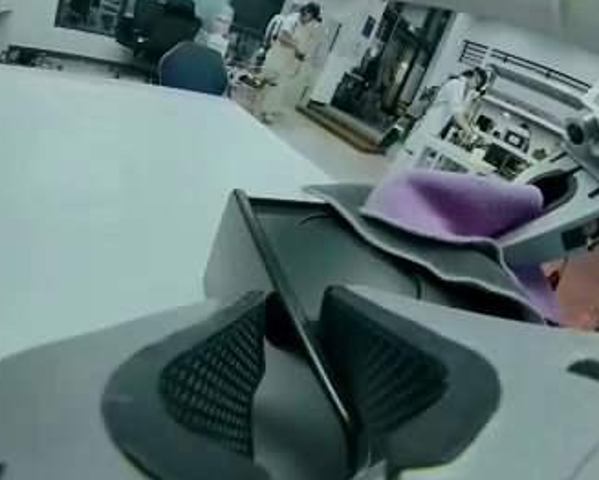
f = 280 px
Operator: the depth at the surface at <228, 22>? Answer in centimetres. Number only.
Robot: 325.2
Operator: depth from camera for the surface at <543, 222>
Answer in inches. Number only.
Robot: 6.2
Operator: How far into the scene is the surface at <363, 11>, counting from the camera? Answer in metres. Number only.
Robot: 3.921
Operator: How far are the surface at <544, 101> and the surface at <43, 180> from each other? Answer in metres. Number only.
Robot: 4.204
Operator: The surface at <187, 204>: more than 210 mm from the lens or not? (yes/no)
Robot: Yes.
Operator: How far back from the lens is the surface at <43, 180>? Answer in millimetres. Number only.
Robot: 205
